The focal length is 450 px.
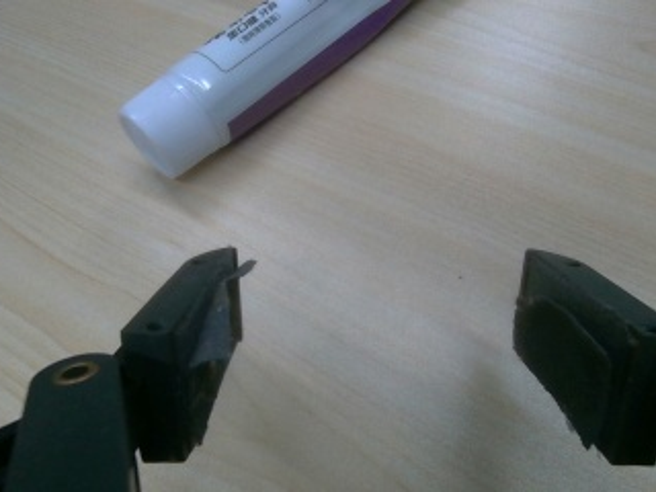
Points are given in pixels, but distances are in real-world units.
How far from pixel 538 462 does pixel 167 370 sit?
97 mm

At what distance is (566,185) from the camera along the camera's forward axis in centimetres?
14.7

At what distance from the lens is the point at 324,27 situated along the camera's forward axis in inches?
6.37

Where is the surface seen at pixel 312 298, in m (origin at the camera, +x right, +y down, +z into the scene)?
(-0.005, 0.016, 0.136)

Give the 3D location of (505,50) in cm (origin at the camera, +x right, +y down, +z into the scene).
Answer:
(7.2, -8.0, 17.9)

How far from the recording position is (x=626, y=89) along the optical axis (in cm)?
16.5

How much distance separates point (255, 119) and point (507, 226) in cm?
9.4

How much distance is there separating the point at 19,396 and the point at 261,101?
117 millimetres

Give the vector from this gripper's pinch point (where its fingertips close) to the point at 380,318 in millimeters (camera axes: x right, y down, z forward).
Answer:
(4, 15, 19)

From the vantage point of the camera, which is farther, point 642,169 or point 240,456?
point 642,169

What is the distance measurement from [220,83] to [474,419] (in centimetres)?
12.7

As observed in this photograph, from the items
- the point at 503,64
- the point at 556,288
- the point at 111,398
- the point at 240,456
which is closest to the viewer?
the point at 111,398

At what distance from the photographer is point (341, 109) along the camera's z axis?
6.72 inches

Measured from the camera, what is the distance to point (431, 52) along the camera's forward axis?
0.182m

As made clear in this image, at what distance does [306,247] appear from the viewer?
0.144 metres

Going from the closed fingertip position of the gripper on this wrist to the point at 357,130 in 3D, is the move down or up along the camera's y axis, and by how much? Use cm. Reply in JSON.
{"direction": "up", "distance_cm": 5.0}

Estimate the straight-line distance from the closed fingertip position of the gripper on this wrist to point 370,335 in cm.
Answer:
2.6

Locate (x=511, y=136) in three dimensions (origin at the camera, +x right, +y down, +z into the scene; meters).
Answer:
(0.066, -0.040, 0.159)

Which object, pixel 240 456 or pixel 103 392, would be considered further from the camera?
pixel 240 456

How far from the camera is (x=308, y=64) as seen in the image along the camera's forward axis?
0.163 m

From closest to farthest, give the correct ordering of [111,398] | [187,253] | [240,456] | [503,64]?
[111,398]
[240,456]
[187,253]
[503,64]

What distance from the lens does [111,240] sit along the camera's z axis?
151 millimetres

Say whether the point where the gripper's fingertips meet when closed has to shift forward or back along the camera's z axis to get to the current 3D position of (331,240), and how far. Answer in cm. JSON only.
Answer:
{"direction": "forward", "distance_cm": 3.3}

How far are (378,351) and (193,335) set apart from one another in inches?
2.74

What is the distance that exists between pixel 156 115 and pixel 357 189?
0.225 feet

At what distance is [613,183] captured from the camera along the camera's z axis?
5.76 inches

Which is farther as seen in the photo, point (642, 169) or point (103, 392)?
point (642, 169)
